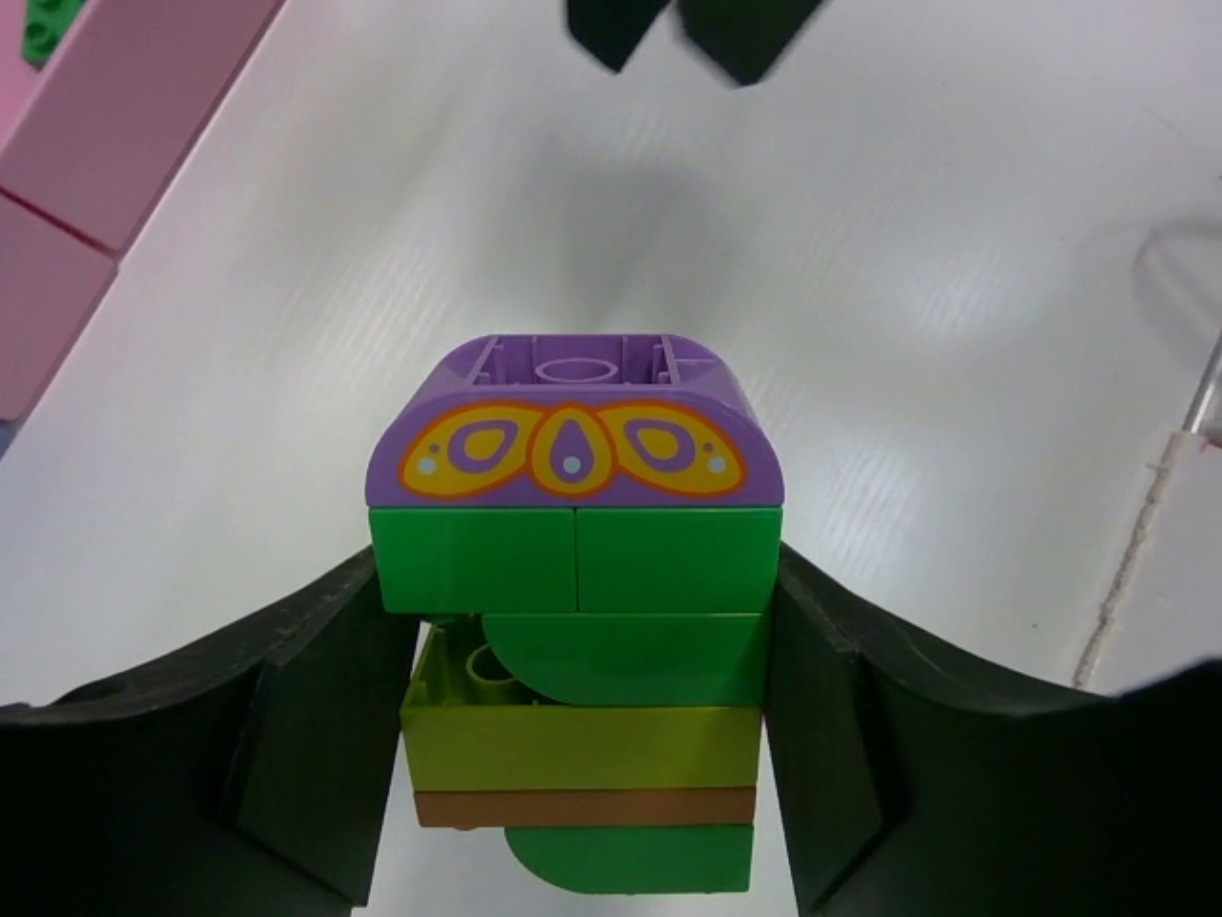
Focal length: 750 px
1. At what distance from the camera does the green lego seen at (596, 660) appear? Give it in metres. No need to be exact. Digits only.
0.12
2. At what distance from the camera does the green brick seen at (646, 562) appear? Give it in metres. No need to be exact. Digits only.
0.12
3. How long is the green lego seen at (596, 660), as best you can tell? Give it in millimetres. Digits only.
44
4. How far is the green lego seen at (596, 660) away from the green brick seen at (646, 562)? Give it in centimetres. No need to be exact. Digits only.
2
